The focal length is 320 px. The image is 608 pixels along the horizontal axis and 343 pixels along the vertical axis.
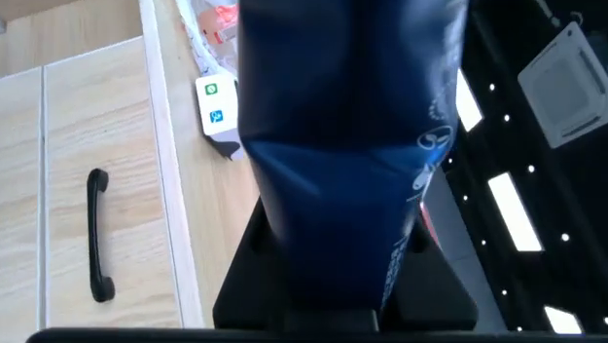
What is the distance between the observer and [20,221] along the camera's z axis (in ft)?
1.059

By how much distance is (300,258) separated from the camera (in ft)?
0.203

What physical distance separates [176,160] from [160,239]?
0.265ft

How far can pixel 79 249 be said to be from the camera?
30.4 cm

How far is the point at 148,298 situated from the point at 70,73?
0.935ft

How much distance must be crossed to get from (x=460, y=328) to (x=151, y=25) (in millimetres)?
445

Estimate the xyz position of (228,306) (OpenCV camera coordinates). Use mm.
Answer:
(-16, 29, 69)

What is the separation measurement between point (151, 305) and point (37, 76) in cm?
31.6

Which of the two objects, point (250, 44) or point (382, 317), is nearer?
point (250, 44)

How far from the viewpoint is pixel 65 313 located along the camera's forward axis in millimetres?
287

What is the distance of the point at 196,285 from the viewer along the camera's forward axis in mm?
288

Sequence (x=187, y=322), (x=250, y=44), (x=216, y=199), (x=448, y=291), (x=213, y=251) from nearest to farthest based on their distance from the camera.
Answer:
(x=250, y=44) < (x=448, y=291) < (x=187, y=322) < (x=213, y=251) < (x=216, y=199)

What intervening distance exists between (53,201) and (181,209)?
0.448ft

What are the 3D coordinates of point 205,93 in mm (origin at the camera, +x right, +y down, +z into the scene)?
(-141, -112, 459)

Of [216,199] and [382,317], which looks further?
[216,199]

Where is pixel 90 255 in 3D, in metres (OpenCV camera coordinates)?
(-0.190, 0.075, 0.286)

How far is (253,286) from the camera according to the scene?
0.073 metres

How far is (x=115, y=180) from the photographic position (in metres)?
0.324

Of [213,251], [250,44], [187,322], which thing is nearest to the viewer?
[250,44]

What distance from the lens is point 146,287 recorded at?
0.286 meters

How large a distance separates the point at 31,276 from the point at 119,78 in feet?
0.722

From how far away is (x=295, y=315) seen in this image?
66 millimetres

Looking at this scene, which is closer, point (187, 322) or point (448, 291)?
point (448, 291)
